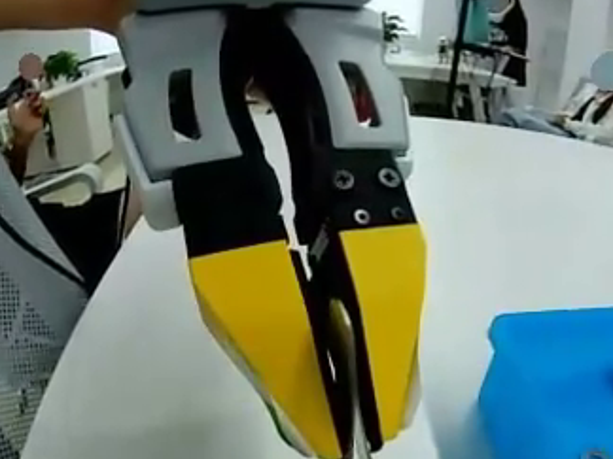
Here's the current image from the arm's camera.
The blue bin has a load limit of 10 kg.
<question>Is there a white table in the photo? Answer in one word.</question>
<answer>Yes</answer>
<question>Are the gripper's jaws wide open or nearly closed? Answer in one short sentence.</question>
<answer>The gripper's jaws are nearly closed.</answer>
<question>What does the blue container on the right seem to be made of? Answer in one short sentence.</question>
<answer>It seems to be made of plastic.</answer>
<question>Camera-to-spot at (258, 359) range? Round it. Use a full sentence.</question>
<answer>From the lens, the spot at (258, 359) is about 7 cm away.</answer>
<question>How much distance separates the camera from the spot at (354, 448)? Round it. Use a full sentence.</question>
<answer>From where the picture was taken, the spot at (354, 448) is about 8 cm away.</answer>
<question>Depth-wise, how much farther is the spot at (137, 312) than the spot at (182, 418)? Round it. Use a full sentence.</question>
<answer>In this image, the spot at (137, 312) is behind the spot at (182, 418) by roughly 7 cm.</answer>
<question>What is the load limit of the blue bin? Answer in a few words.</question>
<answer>10 kg</answer>
